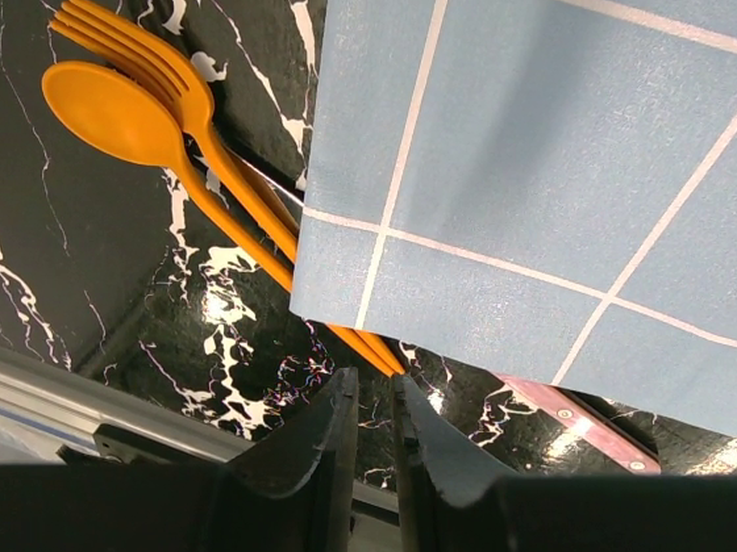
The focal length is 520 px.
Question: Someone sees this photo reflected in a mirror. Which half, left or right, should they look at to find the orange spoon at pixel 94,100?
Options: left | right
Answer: right

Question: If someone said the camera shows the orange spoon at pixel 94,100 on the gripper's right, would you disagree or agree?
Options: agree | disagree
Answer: disagree

